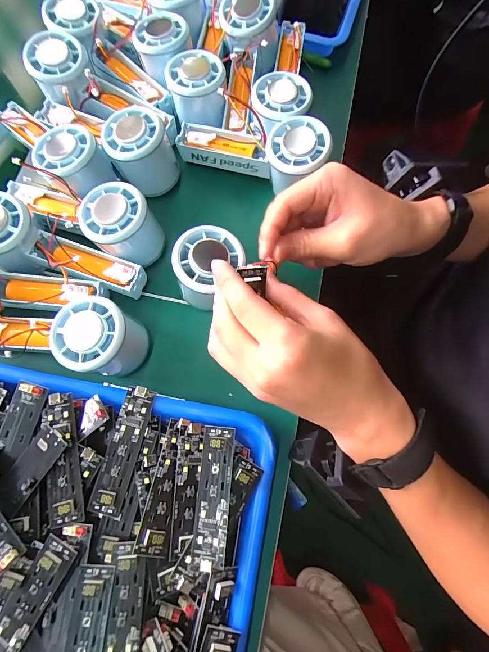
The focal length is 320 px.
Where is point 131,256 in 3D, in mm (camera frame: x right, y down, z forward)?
(-102, -63, 288)

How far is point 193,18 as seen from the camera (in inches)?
13.53

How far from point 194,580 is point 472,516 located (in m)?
0.205

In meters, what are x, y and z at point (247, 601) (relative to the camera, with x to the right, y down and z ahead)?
(0.002, 0.192, 0.223)

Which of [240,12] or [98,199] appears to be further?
[240,12]

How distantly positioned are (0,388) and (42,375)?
1.16 inches

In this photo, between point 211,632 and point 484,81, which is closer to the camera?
point 211,632

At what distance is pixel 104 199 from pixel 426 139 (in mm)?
909

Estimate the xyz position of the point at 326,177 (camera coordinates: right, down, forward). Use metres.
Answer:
(0.059, -0.106, 0.229)

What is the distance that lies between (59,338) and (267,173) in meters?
0.242

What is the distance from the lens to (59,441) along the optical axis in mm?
229

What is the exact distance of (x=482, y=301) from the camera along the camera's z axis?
0.293 m

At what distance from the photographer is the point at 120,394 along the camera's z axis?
0.258 metres

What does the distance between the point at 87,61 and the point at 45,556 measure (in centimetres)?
43.5

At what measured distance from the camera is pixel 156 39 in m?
0.315

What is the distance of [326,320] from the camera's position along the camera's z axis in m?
0.217

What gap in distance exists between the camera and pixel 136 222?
0.870ft

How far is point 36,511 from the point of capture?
0.233 m

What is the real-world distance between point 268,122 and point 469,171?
1254 millimetres

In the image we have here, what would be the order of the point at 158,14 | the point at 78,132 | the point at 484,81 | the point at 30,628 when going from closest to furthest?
the point at 30,628, the point at 78,132, the point at 158,14, the point at 484,81

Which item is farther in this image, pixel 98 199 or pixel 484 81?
pixel 484 81

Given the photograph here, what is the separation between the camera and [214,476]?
0.233 meters

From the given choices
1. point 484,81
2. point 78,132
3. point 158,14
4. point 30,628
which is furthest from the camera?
point 484,81
